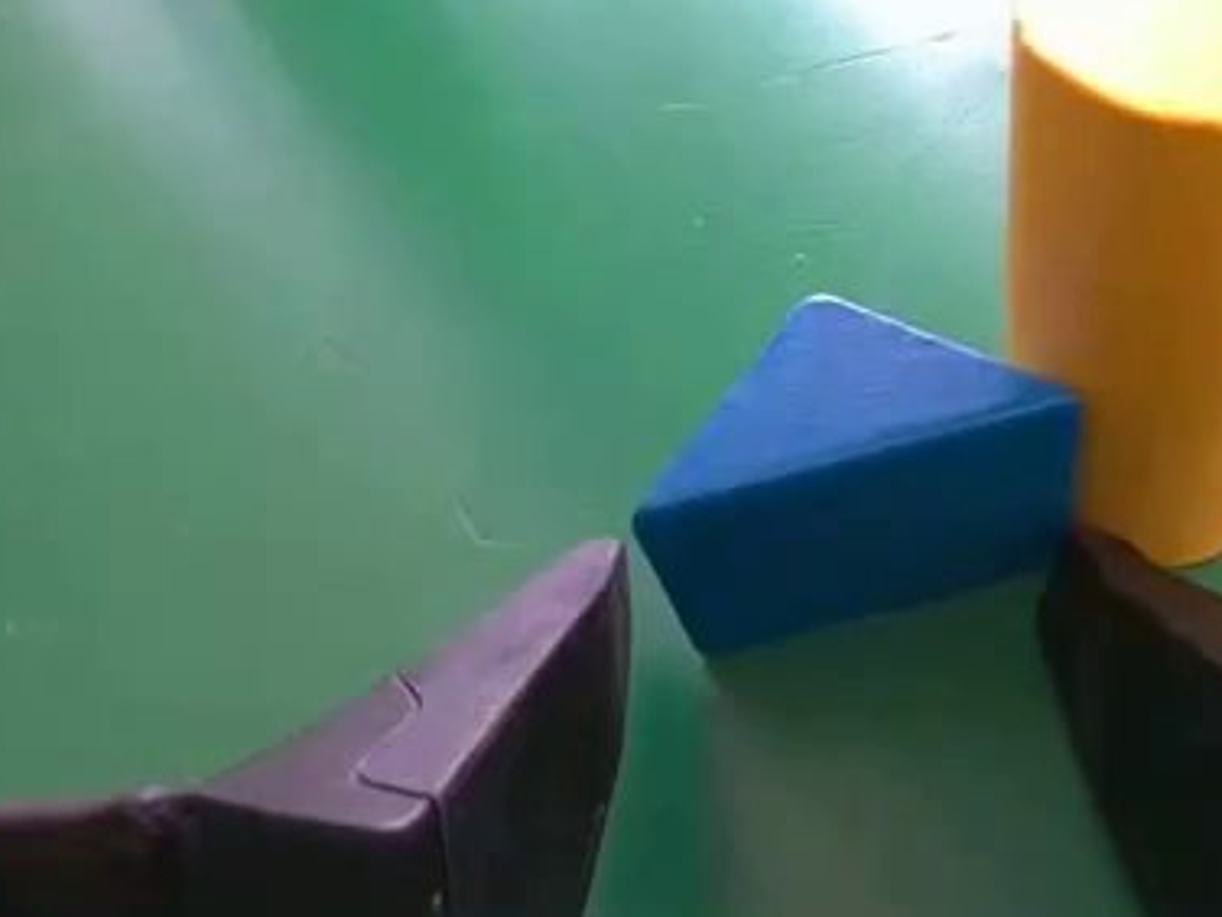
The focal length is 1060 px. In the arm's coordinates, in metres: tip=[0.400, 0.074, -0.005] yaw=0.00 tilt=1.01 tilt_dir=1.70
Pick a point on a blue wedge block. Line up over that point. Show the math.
Blue wedge block: at (849, 476)
Where the gripper would land: (857, 575)
Offset right in the image ≈ 0.001 m
Offset up in the image ≈ 0.001 m
Image right, in the arm's axes = (cos(yaw), sin(yaw)) = (cos(0.00), sin(0.00)) = (1.000, 0.000)
Image up, in the arm's axes = (-sin(yaw), cos(yaw)) = (0.000, 1.000)
Move = offset right · image right + offset up · image up = 0.001 · (1.000, 0.000) + 0.001 · (0.000, 1.000) = (0.001, 0.001) m
Target = tip + move = (0.400, 0.074) + (0.001, 0.001) = (0.401, 0.075) m
Length of the move = √(0.001² + 0.001²) = 0.001 m
Lined up before moving (within 0.02 m)? 0.001 < 0.02, so yes
